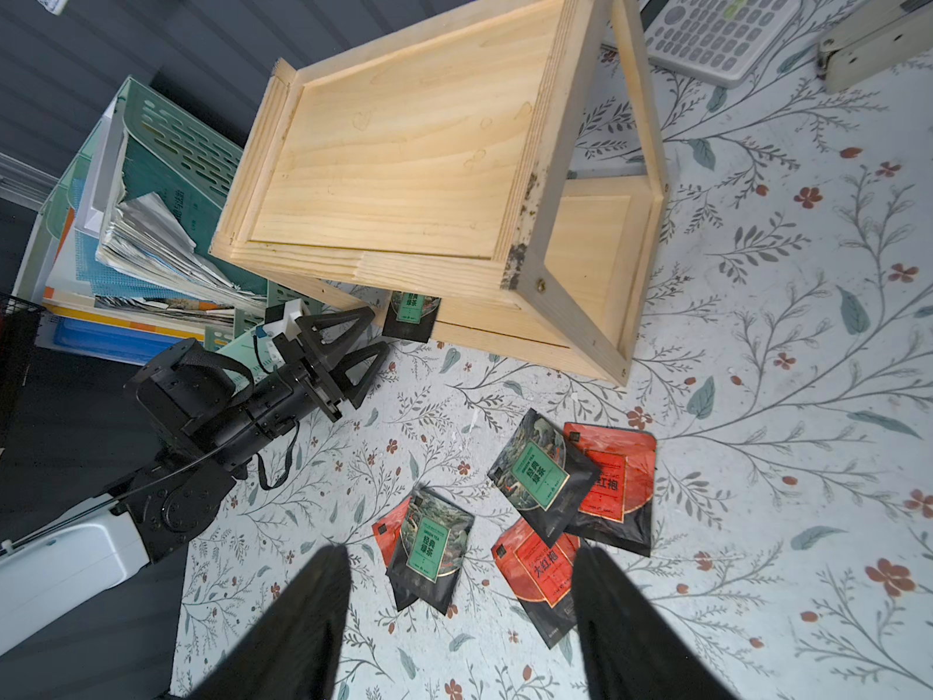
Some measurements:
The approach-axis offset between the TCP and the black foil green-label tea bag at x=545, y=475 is 21.2cm.
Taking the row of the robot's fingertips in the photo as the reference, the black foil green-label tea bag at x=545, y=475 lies above it.
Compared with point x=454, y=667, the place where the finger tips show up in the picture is higher.
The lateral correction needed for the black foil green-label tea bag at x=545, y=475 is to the right.
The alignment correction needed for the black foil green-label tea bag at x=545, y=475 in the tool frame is 7.2cm to the right and 17.6cm down.
